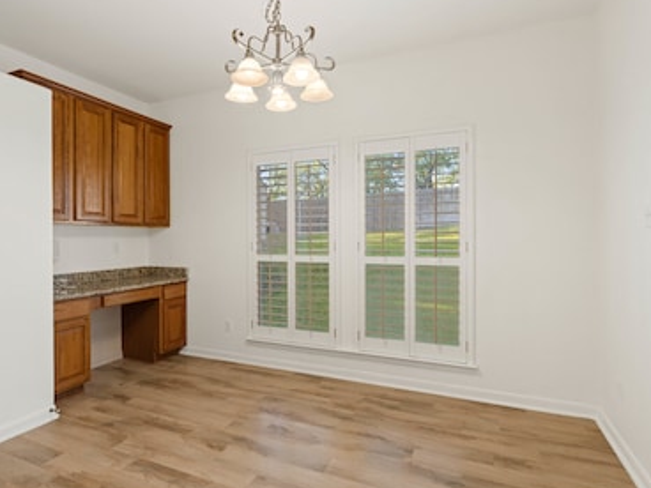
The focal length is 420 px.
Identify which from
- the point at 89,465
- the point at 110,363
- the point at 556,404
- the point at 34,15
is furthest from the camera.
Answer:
the point at 110,363

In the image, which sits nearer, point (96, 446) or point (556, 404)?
point (96, 446)

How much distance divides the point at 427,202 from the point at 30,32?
3.34 meters

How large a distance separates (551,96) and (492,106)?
1.24ft

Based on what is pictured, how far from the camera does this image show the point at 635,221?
241cm

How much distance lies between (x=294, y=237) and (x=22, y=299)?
2.25 metres

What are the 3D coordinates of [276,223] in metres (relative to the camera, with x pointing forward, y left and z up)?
(4.05, 0.51, 0.20)

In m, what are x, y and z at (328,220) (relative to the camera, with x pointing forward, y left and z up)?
(3.84, 0.01, 0.22)

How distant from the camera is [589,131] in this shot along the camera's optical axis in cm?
313

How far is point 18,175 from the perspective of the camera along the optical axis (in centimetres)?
255

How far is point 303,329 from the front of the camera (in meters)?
3.99

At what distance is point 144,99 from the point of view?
4433 millimetres

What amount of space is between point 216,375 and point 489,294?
7.99 feet

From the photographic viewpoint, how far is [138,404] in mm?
3065

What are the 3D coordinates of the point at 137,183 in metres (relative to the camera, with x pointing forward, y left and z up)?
(3.97, 1.90, 0.61)

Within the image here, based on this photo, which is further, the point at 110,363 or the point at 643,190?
the point at 110,363

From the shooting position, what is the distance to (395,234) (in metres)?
3.61

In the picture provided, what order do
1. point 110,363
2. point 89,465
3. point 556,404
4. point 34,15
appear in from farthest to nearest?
point 110,363 > point 556,404 > point 34,15 > point 89,465

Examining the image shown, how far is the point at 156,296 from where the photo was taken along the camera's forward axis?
3.98 meters

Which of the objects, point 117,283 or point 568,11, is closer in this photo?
point 568,11

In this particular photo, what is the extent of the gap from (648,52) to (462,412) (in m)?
2.44

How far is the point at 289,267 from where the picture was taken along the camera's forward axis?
4.02 metres

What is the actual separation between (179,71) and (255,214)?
1.52 meters
